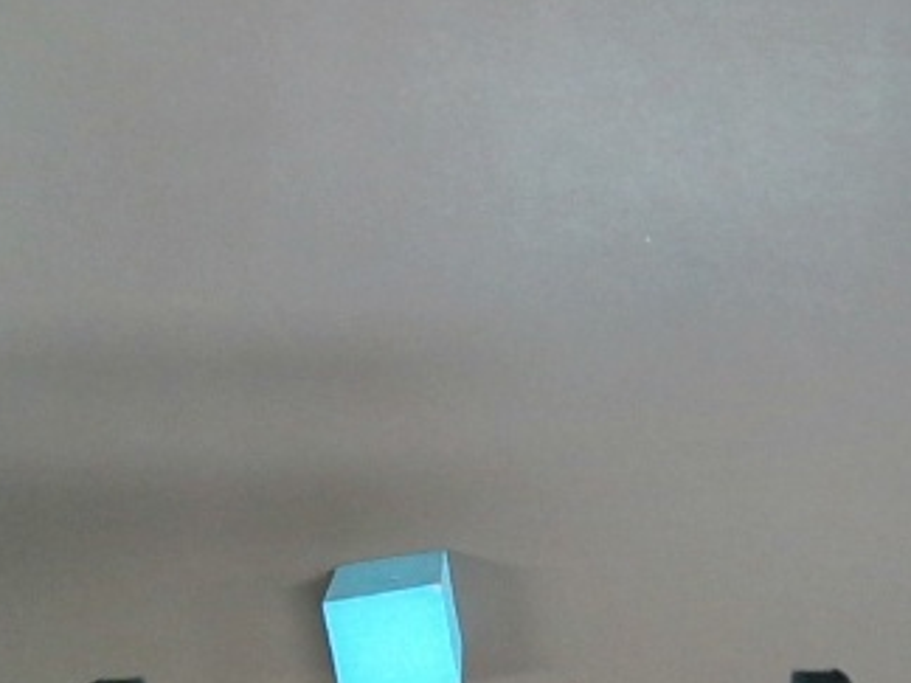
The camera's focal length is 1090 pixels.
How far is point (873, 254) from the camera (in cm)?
61.0
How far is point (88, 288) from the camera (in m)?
0.58
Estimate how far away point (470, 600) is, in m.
0.61
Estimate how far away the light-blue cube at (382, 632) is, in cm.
54.9
